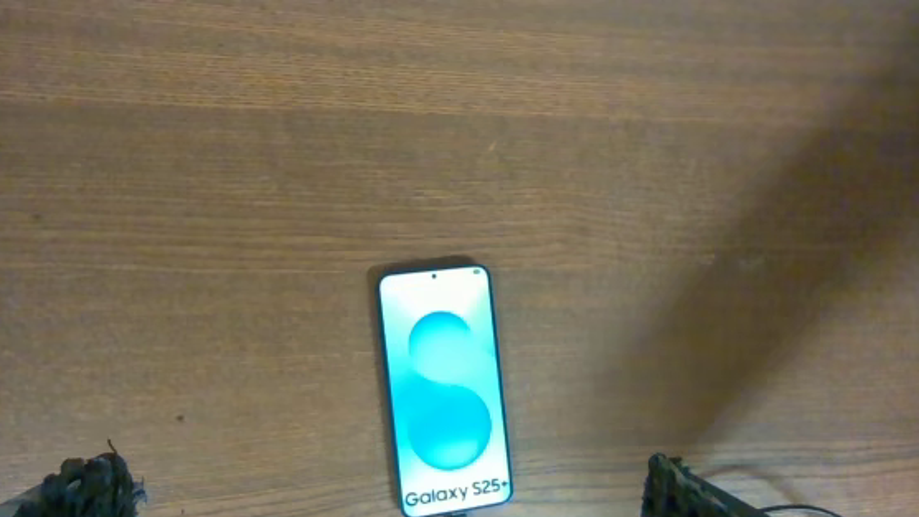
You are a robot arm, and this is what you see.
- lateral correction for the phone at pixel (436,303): right
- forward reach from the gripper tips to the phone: 9.4 inches
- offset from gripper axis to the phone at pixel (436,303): right by 1.0 inches, then down by 3.3 inches
